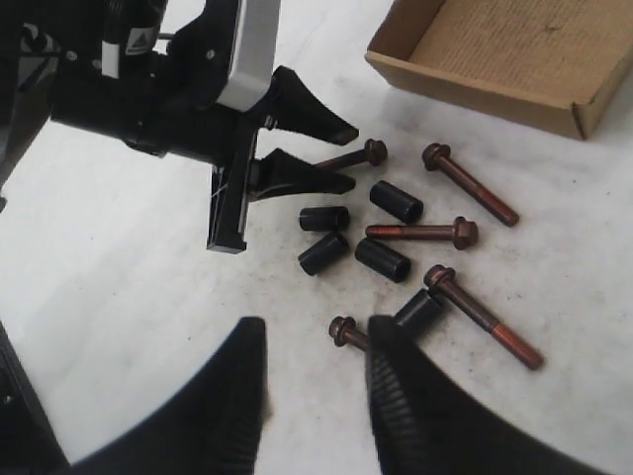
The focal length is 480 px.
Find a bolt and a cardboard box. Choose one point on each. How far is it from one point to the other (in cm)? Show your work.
Bolt: at (436, 157), depth ≈ 31.3 cm
Cardboard box: at (544, 64), depth ≈ 30.8 cm
Offset in the image plane ≈ 8.8 cm
Depth offset = 31.3 - 30.8 = 0.5 cm
Distance = sqrt(offset in the image plane^2 + depth offset^2) = sqrt(8.8^2 + 0.5^2) = 8.8 cm
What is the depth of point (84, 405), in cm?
43.3
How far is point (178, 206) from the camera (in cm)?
46.3
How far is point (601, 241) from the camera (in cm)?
25.5
